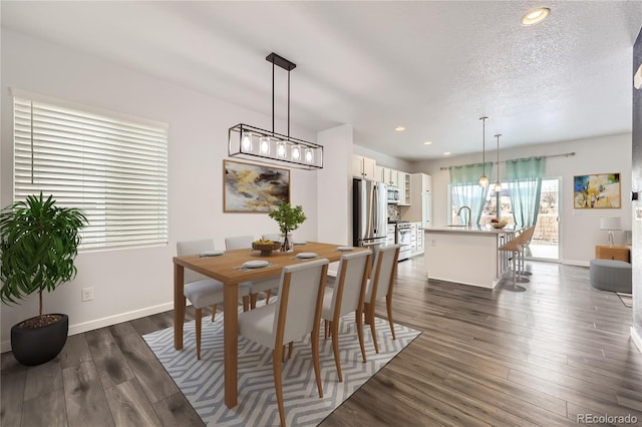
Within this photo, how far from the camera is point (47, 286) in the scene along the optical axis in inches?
82.6

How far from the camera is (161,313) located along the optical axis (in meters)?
3.04

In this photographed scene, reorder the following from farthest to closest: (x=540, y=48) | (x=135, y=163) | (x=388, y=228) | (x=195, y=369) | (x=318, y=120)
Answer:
1. (x=388, y=228)
2. (x=318, y=120)
3. (x=135, y=163)
4. (x=540, y=48)
5. (x=195, y=369)

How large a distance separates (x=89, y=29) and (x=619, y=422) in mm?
4581

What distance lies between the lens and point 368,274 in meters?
2.39

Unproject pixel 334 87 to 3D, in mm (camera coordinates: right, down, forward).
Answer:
(164, -1525, 3186)

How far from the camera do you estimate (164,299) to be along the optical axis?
3102 millimetres

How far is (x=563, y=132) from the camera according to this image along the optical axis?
16.4 feet

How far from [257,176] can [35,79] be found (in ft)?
7.79

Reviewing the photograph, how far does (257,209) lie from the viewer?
4008 millimetres

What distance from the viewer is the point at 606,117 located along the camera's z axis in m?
4.19

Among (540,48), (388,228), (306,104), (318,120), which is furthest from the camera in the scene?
(388,228)

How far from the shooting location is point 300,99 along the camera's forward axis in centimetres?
354

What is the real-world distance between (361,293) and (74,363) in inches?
90.5

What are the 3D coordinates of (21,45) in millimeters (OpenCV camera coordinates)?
(-2585, -1451, 2270)

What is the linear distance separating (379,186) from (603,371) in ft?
12.5

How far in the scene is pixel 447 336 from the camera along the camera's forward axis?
2471mm

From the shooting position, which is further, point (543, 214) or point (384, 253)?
point (543, 214)

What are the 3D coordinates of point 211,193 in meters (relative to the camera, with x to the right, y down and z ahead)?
(-1.47, -0.26, 3.52)

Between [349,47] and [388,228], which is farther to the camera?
[388,228]

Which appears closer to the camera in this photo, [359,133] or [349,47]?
[349,47]

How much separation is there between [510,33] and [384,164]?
4766mm

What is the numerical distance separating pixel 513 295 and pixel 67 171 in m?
5.42
